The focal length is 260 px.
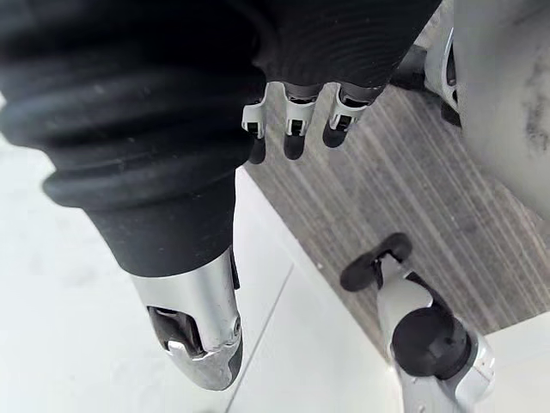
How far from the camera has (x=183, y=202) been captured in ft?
0.20

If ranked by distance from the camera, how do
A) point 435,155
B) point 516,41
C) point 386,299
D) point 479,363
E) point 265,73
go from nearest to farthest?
point 265,73, point 516,41, point 479,363, point 386,299, point 435,155

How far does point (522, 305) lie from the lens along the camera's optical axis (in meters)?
0.58

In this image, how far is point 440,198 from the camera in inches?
22.68

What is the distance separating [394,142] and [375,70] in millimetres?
552

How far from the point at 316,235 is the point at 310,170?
0.17 metres

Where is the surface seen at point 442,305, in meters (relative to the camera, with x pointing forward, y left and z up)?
(0.337, -0.228, -0.114)

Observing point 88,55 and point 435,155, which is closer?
point 88,55

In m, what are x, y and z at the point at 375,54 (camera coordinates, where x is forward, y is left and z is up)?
(0.082, -0.034, 0.052)

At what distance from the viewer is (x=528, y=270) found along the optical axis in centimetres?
56.4

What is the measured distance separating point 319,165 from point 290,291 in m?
0.31

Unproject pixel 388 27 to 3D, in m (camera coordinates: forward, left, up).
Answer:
(0.072, -0.034, 0.053)

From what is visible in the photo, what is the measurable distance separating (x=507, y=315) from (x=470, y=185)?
328 mm

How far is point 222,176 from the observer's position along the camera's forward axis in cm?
6.3

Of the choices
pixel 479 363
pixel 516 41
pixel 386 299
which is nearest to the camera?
pixel 516 41

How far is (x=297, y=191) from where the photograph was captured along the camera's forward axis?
2.151 ft

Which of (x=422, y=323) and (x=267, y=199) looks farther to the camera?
(x=267, y=199)

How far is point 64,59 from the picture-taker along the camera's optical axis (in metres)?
0.04

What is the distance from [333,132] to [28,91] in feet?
0.53

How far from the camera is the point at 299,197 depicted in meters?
0.66

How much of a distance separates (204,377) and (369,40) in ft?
0.38

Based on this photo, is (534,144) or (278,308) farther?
(278,308)

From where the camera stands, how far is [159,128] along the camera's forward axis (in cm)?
5.2
